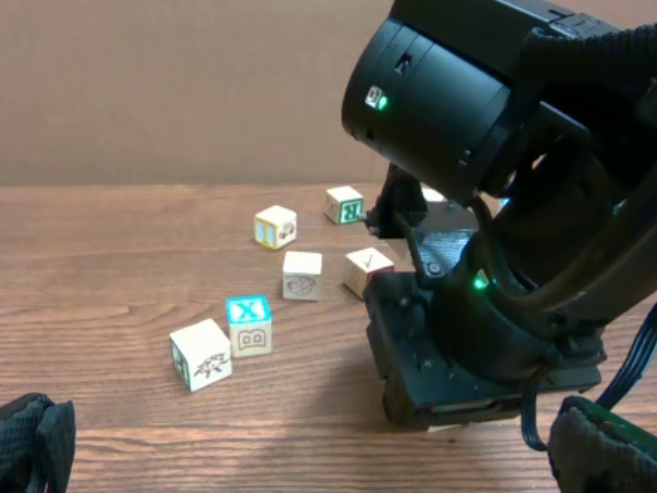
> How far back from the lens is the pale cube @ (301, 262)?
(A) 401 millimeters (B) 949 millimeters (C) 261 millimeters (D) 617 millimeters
(A) 401 millimeters
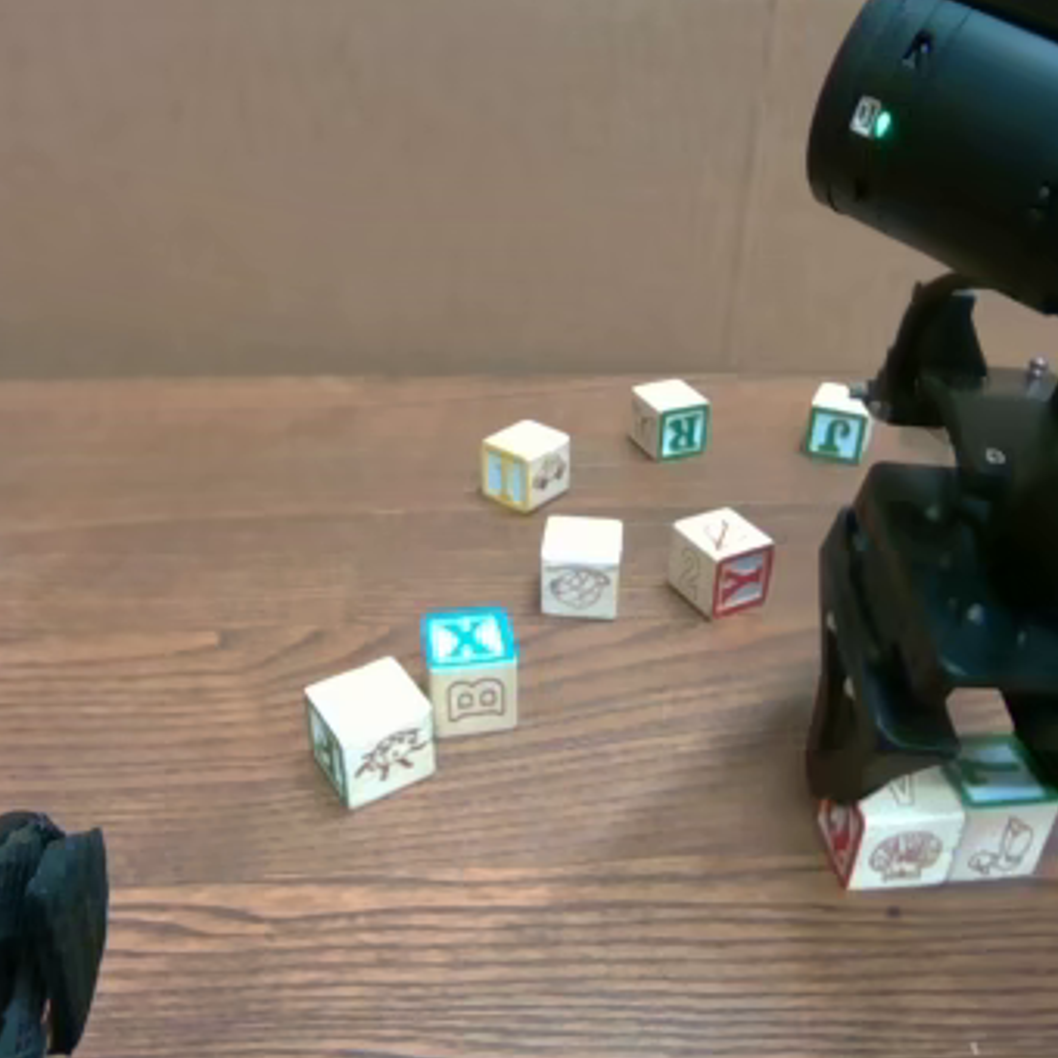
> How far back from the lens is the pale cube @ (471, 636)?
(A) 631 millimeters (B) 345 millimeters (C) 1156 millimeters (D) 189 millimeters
(B) 345 millimeters
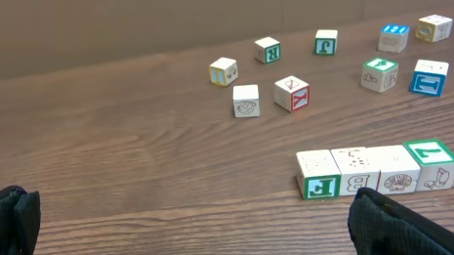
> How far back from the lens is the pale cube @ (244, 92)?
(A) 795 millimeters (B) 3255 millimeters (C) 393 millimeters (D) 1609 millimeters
(C) 393 millimeters
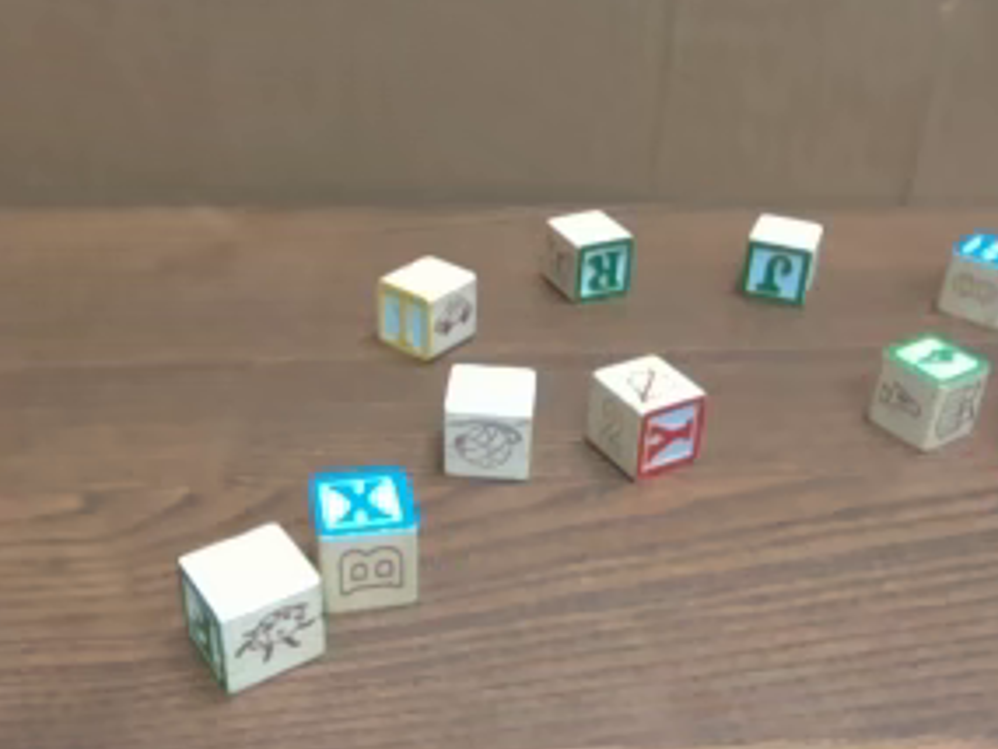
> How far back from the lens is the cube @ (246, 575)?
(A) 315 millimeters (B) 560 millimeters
(A) 315 millimeters
